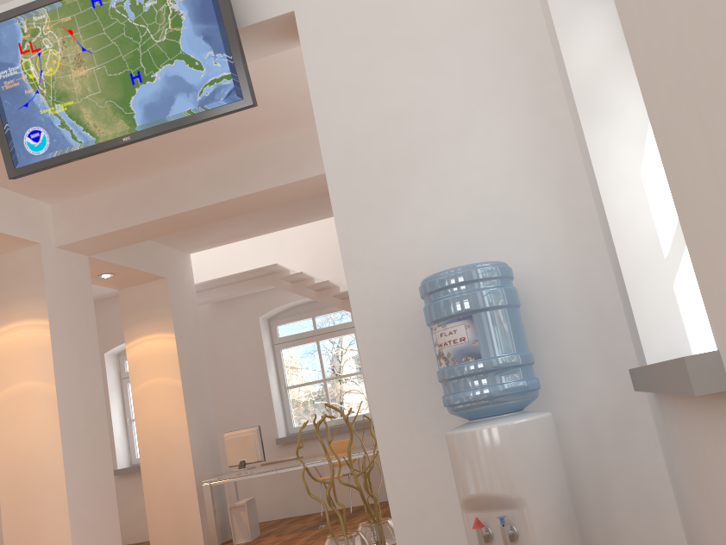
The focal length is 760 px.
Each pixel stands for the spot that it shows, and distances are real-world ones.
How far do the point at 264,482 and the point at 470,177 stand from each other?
299 inches

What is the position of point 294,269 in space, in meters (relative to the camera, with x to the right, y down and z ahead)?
(-0.93, -0.04, 10.36)

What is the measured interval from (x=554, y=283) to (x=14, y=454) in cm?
502

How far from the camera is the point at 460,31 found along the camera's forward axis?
349 cm

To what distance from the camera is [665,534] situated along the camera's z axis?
3.00m

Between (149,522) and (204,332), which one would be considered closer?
(149,522)

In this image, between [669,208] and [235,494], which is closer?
[669,208]

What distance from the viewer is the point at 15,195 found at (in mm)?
6333

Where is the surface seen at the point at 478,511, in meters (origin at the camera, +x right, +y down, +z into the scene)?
(0.42, 0.87, 2.83)

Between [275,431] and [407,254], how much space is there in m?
7.17

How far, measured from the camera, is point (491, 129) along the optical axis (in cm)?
339

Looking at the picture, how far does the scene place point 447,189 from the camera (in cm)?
340

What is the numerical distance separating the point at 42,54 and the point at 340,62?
1.53 meters

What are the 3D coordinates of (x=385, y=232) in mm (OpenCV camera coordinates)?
(102, -181, 3441)

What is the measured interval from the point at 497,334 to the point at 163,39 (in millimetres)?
2168

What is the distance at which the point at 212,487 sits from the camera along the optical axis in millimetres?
8596

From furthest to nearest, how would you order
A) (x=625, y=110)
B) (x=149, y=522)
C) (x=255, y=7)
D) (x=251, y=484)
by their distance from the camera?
(x=251, y=484), (x=149, y=522), (x=255, y=7), (x=625, y=110)

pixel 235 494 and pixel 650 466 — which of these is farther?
pixel 235 494

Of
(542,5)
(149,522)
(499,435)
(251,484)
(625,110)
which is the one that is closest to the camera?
(499,435)

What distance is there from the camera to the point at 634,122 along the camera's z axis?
116 inches

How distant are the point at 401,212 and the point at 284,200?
11.1ft

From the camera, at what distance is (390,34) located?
141 inches

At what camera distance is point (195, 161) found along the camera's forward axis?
6468 mm
